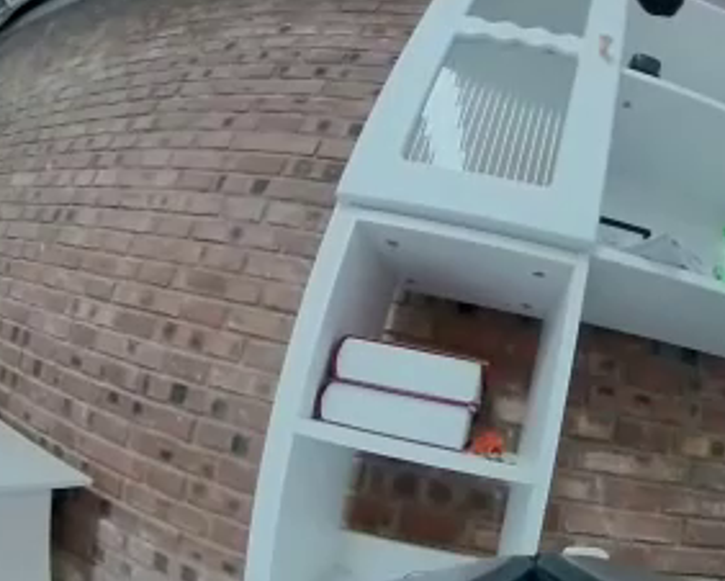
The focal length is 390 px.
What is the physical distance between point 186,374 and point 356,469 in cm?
41.6

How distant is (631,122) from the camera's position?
52.5cm

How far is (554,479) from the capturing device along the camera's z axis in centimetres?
56.1

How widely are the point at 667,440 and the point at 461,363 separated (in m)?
0.479

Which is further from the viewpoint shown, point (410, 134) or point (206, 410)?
point (206, 410)

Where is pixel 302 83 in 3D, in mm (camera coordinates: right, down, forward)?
(-180, -530, 1039)

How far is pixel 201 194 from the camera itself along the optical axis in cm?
99.5

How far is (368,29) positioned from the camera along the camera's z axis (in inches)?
41.90

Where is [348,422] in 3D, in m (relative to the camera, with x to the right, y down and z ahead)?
(-0.021, 0.145, 0.433)

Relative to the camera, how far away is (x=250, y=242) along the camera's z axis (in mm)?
898

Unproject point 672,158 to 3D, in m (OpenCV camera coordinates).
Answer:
(0.514, -0.270, 0.537)

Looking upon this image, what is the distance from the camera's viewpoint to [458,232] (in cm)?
43.2

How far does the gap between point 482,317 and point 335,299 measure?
13.48 inches

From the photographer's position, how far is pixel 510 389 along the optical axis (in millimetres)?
638

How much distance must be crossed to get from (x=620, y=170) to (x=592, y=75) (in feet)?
0.886

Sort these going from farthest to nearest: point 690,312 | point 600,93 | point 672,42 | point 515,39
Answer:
point 672,42, point 515,39, point 600,93, point 690,312

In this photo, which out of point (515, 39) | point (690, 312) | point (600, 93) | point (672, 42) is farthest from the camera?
point (672, 42)

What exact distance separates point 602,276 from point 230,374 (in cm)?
70.5

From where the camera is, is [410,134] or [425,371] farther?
[410,134]

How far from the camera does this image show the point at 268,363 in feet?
2.589

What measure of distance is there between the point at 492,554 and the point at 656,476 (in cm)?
34.3

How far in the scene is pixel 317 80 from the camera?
1.027 meters

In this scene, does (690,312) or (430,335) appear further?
(430,335)
